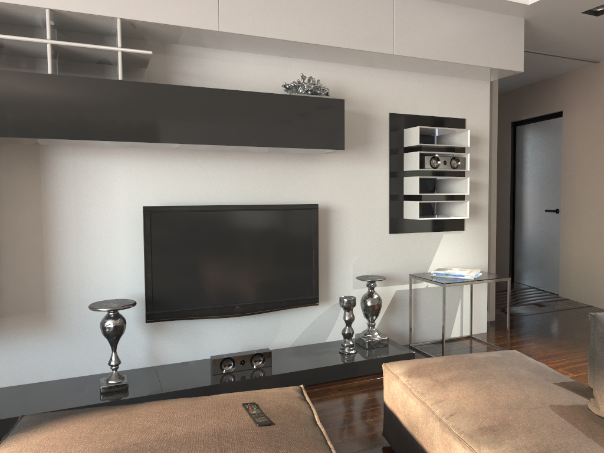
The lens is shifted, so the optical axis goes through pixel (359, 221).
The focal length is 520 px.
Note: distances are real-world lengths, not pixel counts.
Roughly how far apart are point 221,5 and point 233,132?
0.71m

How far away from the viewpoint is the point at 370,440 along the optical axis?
8.16 feet

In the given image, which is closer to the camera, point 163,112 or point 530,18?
point 163,112

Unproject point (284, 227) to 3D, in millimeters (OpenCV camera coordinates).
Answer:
(-490, 44, 3414)

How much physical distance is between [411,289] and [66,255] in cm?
232

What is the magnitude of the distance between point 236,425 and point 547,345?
3000 mm

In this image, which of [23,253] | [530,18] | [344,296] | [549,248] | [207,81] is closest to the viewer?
[23,253]

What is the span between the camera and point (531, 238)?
255 inches

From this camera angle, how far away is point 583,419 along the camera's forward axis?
1.74m

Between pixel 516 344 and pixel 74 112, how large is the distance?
133 inches

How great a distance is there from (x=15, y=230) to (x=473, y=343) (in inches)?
125

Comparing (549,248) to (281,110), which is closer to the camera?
(281,110)

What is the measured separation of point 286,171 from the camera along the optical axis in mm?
3544

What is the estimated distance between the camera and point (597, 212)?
17.4 feet

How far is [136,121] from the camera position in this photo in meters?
2.76

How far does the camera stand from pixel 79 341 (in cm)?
304

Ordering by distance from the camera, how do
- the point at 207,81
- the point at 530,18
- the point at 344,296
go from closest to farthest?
the point at 207,81 → the point at 344,296 → the point at 530,18

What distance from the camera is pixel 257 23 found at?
302cm

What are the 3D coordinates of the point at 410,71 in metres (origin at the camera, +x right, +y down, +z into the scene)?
(0.39, -1.13, 3.92)

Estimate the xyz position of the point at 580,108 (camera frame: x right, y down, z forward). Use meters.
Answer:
(2.35, -1.20, 5.52)

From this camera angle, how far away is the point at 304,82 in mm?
3427

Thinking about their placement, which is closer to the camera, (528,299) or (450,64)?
(450,64)

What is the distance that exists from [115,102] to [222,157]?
77 centimetres
